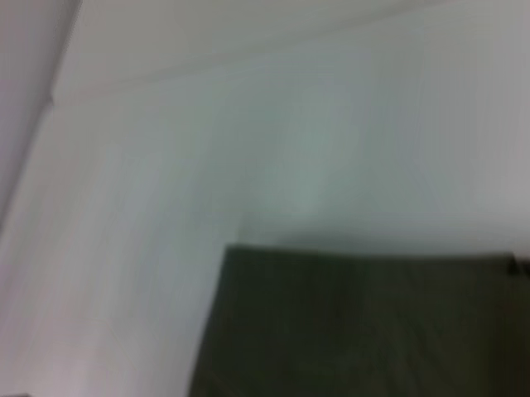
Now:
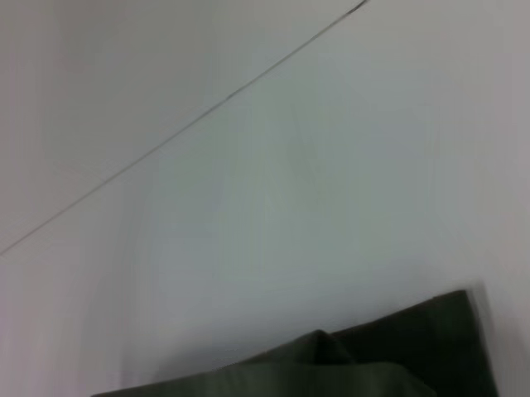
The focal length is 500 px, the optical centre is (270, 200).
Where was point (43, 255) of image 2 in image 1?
[161, 103]
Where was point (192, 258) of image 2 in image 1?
[340, 151]
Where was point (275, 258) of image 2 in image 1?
[441, 175]
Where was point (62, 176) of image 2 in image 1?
[195, 30]
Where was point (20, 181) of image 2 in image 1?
[142, 22]
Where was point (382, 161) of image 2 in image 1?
out of view
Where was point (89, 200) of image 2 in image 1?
[224, 63]
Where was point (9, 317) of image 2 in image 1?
[113, 151]
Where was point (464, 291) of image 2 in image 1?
out of view
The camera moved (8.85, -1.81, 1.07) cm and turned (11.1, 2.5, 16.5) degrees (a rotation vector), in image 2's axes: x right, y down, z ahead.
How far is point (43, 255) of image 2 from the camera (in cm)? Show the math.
Match in image 1: (161, 103)
Lens distortion: small
Without the rotation = (161, 103) rotated by (-11.1, -2.5, -16.5) degrees = (130, 237)
Disparity in x = 130 − 43 = 87 px
Pixels from centre = 130 − 270 = -140 px
Depth = (focal length × move right − pixels from centre × move ahead) / disparity = (500 × 8.85 − (-140) × 1.07) / 87 = (4425 − (-149.8)) / 87 = 4574.8 / 87 = 52.6 cm
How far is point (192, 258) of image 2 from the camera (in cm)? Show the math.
Match in image 1: (340, 151)
Lens distortion: small
Without the rotation = (340, 151) rotated by (-11.1, -2.5, -16.5) degrees = (315, 232)
Disparity in x = 315 − 192 = 123 px
Pixels from centre = 315 − 270 = 45 px
Depth = (focal length × move right − pixels from centre × move ahead) / disparity = (500 × 8.85 − 45 × 1.07) / 123 = (4425 − 48.15) / 123 = 4376.85 / 123 = 35.6 cm
